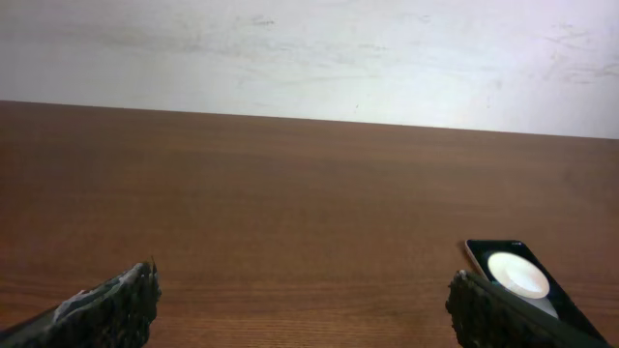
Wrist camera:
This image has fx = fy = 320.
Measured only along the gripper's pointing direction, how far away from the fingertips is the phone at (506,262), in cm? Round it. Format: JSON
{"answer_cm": 18}
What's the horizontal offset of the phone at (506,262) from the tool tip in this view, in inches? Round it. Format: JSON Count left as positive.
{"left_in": -8}
